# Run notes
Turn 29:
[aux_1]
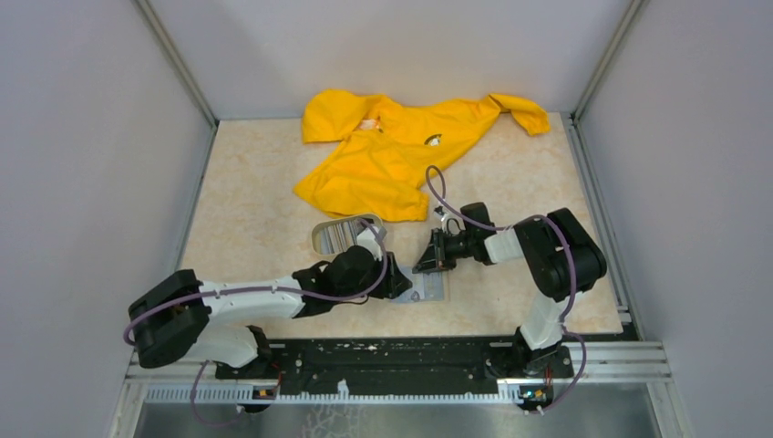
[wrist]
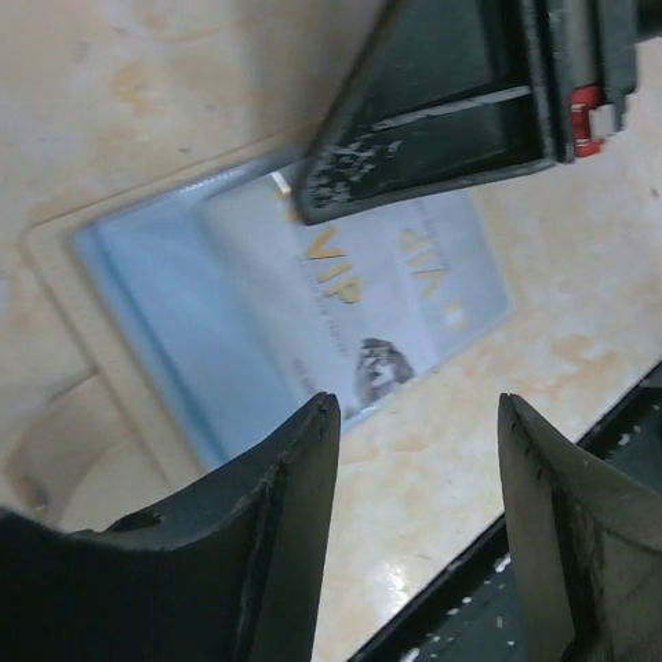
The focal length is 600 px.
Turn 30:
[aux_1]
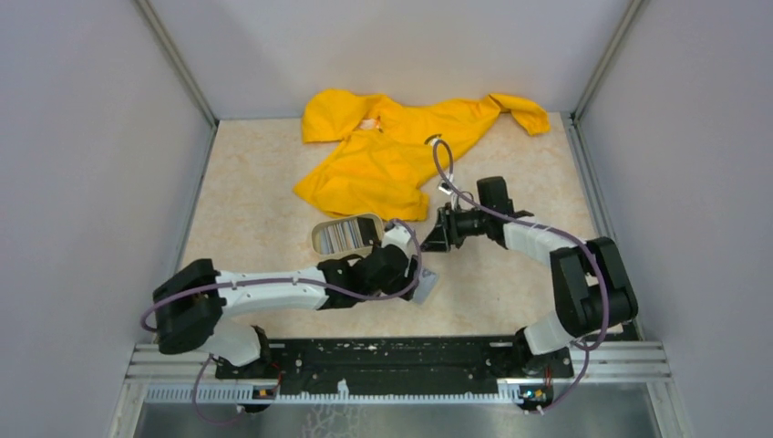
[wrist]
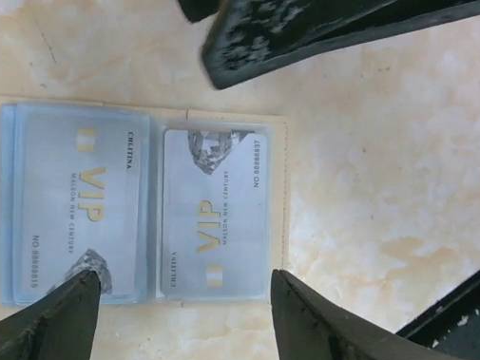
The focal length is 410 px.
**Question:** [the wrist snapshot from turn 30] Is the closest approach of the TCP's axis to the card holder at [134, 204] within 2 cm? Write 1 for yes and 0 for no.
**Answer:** 0

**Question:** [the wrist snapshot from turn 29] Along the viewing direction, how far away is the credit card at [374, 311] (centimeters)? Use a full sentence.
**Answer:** The depth at the credit card at [374, 311] is 21.7 cm.

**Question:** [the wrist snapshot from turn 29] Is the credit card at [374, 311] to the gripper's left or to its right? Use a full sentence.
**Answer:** The credit card at [374, 311] is positioned to the gripper's left.

